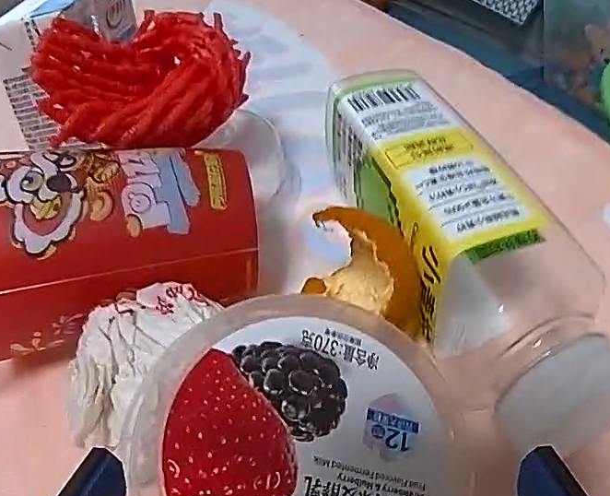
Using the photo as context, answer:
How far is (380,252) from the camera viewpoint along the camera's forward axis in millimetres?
163

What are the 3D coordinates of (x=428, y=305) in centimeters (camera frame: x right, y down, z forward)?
(3.6, 1.7, 16.5)

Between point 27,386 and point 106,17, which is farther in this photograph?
point 106,17

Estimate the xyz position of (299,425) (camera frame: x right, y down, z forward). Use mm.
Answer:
(-1, 39, 120)

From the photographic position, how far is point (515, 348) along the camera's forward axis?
14.3cm

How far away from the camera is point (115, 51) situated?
7.66 inches

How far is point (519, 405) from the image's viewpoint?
0.137m

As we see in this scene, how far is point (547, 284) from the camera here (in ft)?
0.484

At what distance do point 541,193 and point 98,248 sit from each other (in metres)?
0.194

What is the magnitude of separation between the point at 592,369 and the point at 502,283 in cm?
3.4

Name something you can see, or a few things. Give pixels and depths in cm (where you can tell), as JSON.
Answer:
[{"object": "plastic bottle", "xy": [465, 238], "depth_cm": 15.8}, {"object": "crumpled paper ball", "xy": [122, 358], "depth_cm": 14.4}, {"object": "red snack can", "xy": [84, 251], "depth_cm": 16.5}, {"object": "milk carton", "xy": [74, 8]}, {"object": "strawberry lid", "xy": [306, 467], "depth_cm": 11.5}]

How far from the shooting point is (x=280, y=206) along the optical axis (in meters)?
0.259

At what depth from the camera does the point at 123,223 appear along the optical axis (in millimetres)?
169

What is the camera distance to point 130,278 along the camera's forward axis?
0.171m

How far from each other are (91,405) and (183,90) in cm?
11.6

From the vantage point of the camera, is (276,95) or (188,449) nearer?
(188,449)

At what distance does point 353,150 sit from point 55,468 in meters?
0.157

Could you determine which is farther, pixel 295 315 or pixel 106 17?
pixel 106 17
